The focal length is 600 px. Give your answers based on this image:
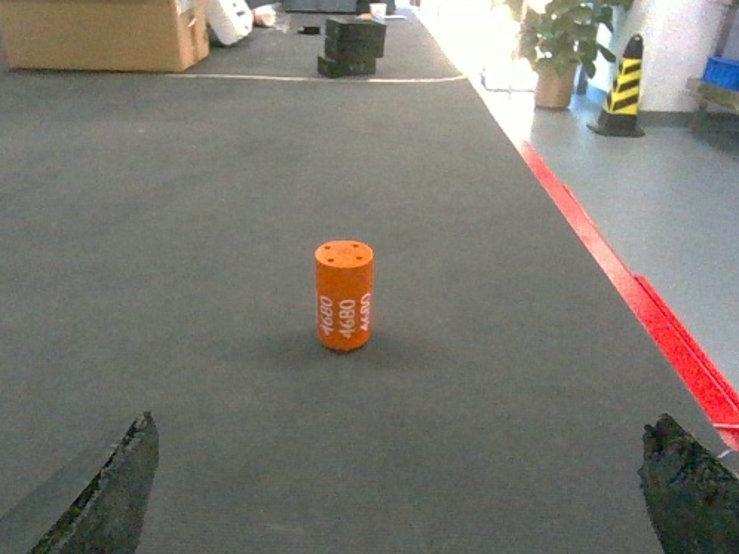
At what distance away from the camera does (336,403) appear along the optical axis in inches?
16.63

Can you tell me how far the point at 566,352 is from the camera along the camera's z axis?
1.622 feet

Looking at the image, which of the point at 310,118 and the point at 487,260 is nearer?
the point at 487,260

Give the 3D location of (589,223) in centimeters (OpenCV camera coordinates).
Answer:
(26.9, -6.5, 74.4)

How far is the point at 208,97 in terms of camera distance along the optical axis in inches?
50.77

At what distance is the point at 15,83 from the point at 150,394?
4.300ft

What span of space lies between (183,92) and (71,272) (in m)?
0.857

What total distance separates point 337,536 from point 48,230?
532 mm

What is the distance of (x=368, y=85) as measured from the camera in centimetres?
143.1

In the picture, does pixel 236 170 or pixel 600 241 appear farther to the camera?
pixel 236 170

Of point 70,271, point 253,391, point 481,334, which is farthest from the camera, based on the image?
point 70,271

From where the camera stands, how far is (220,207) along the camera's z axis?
752mm

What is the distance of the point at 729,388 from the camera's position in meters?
0.456

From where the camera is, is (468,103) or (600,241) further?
(468,103)

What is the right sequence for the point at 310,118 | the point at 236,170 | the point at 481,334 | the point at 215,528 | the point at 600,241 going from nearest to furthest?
1. the point at 215,528
2. the point at 481,334
3. the point at 600,241
4. the point at 236,170
5. the point at 310,118

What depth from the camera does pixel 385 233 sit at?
0.697 meters

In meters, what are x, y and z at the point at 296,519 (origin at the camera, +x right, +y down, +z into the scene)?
(-0.042, 0.140, 0.334)

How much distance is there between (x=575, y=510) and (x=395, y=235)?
0.402 metres

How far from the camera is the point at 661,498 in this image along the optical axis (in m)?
0.093

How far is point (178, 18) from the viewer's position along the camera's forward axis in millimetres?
1482

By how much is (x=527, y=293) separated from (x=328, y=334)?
0.714 feet

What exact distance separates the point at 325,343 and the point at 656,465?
1.295ft

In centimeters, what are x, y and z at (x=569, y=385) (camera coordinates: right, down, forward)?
(15.1, 8.3, 45.5)
